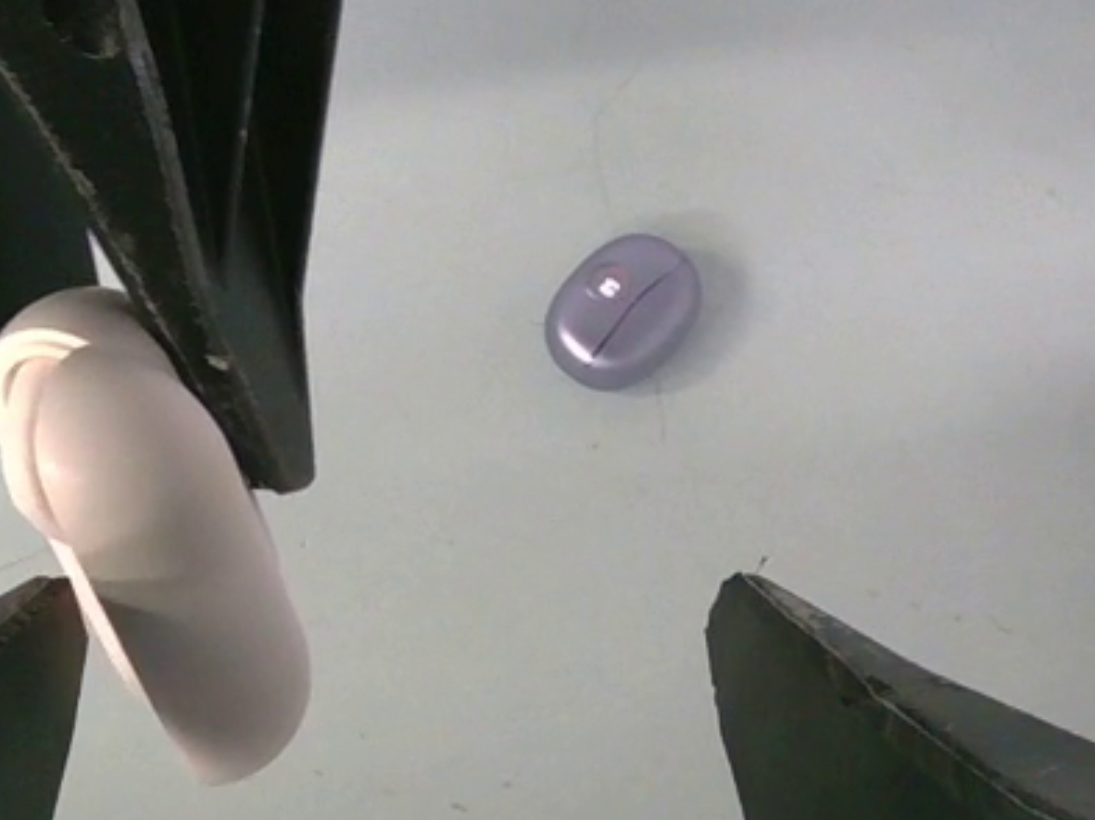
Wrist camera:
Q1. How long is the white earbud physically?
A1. 6.5 centimetres.

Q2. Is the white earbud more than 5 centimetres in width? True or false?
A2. False.

